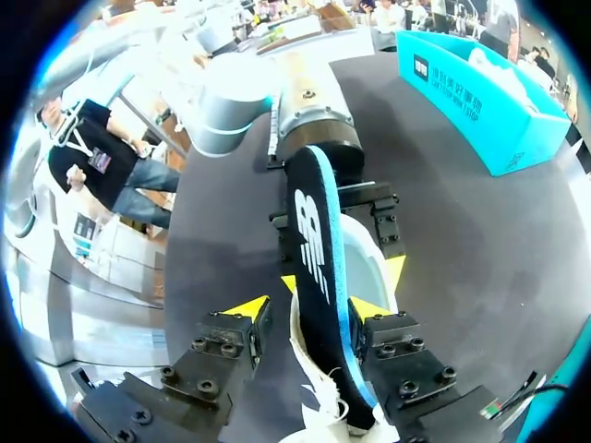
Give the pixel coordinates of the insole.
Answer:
(319, 278)

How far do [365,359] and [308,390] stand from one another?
178mm

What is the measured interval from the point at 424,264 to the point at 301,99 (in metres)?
0.24

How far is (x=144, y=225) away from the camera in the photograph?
1672mm

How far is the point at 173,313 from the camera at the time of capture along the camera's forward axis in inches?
10.91

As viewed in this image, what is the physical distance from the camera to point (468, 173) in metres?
0.22

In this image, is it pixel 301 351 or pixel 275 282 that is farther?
pixel 275 282

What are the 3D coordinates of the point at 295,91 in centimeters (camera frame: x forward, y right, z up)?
(19.6, -1.7, 16.6)

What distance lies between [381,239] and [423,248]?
2.93 inches

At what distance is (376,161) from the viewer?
273 mm

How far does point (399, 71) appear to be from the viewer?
342 millimetres

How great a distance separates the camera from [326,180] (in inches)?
3.44

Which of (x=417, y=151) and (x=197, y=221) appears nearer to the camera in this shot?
(x=417, y=151)

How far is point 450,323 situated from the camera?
16.0cm

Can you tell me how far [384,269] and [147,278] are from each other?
1.19 m

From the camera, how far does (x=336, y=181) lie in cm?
18.5

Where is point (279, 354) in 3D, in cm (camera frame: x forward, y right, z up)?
(20.5, -3.7, -16.2)
